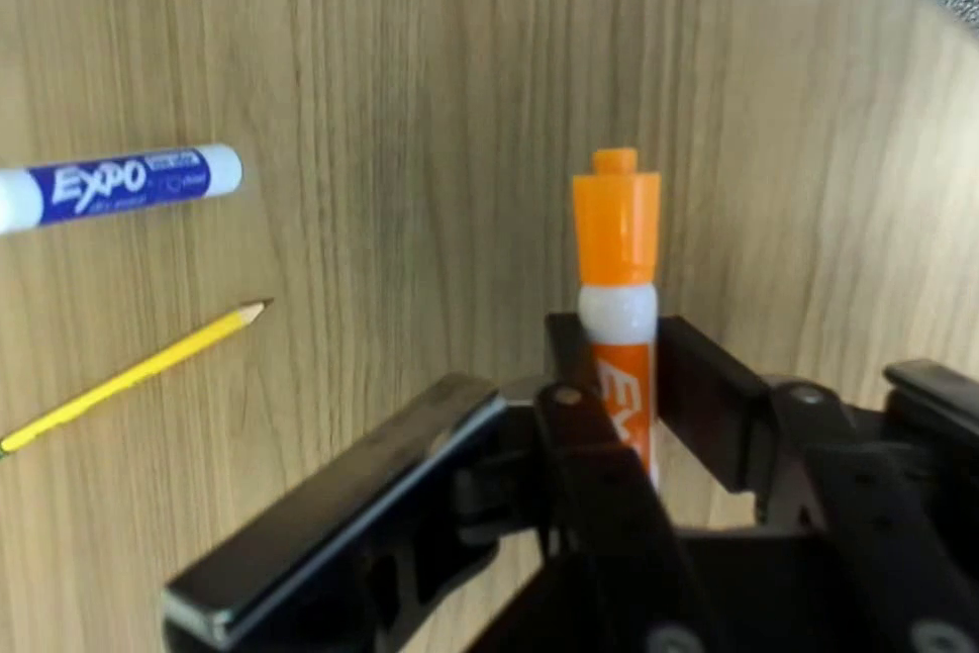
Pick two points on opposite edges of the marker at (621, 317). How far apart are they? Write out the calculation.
Physical size ≈ 1.6 cm
Edge pixels: (580, 317), (657, 317)
Size in pixels = 657 - 580 = 77 px
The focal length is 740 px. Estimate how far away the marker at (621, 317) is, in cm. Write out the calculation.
Distance = focal length × physical size / size in pixels = 740 × 1.6 / 77 = 15.4 cm
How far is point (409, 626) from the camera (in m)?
0.10
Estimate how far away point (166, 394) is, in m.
0.30
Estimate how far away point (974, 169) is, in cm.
18.8
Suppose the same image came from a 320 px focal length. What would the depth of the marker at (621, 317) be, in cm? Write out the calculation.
Distance = focal length × physical size / size in pixels = 320 × 1.6 / 77 = 6.6 cm
